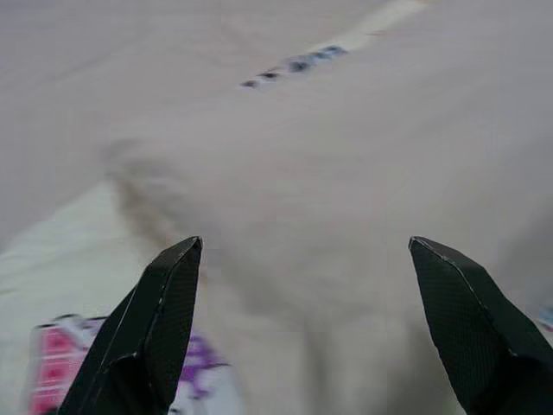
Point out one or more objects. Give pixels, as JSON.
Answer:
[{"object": "pillow", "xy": [345, 163]}]

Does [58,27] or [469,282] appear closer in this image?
[469,282]

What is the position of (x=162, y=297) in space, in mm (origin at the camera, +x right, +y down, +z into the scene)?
(-26, 21, 77)

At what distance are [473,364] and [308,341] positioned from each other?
21.3 centimetres

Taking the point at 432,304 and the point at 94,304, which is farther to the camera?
the point at 94,304

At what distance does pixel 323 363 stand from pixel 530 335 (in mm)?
221

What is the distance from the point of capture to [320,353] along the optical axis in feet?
0.884

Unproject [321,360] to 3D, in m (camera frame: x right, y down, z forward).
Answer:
(0.034, 0.121, 0.267)

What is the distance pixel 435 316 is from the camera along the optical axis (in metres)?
0.095

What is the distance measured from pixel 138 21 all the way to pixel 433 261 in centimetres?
89.7

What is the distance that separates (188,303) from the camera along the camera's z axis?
0.314ft

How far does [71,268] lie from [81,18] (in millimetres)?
710

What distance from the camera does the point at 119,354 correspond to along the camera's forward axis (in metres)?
0.065

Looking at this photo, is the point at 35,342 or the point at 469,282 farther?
the point at 35,342

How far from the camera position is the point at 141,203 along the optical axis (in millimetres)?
396

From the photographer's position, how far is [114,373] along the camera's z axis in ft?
0.210

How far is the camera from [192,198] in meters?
0.306

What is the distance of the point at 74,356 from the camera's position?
0.322m
